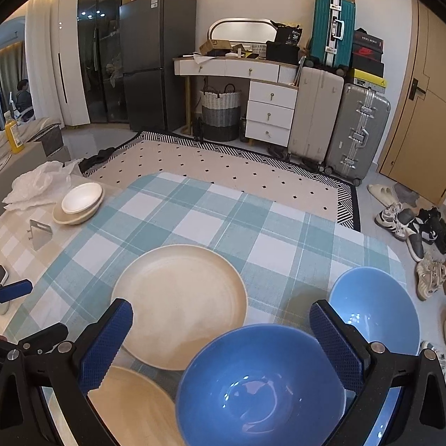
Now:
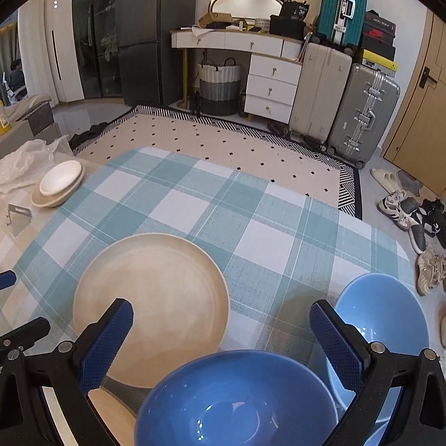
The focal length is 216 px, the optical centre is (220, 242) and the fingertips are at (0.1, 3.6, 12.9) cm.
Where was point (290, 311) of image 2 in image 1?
[296, 306]
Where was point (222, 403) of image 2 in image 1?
[244, 381]
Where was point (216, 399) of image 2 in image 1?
[239, 377]
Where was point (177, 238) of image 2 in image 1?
[201, 248]
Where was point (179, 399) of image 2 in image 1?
[208, 376]
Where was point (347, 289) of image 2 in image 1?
[341, 279]
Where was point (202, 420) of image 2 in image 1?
[227, 398]
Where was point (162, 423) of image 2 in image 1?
[195, 398]
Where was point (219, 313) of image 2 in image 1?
[238, 308]
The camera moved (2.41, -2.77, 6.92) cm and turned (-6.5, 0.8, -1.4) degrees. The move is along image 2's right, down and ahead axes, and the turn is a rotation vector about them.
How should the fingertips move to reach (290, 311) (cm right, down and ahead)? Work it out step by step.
In image 1: (296, 306)
Lens distortion: small
Without the rotation = (296, 306) rotated by (6.5, -0.8, 1.4) degrees = (289, 282)
Shift in y = 282 - 311 = -29 px
Pixels from centre = 282 - 242 = 40 px
Depth = (focal length × move down - pixels from centre × move ahead) / shift = (216 × (-2.77) - 40 × 6.92) / (-29) = (-598.32 - 276.8) / (-29) = -875.12 / (-29) = 30.2 cm
Right of the camera ≈ 10.5 cm
Down from the camera ≈ 10.4 cm
From the fingertips = (right, down, depth) - fingertips = (10.5, 10.4, 30.2) - (0.1, 3.6, 12.9) = (10.4, 6.8, 17.3) cm
Between the fingers? no
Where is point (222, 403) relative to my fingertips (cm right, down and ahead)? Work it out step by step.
In image 1: (244, 381)
Lens distortion: too large to triangulate
Depth ≈ 20.3 cm
Right of the camera ≈ 0.2 cm
Down from the camera ≈ 19.0 cm
From the fingertips = (right, down, depth) - fingertips = (0.2, 19.0, 20.3) - (0.1, 3.6, 12.9) = (0.1, 15.4, 7.4) cm
Between the fingers? no
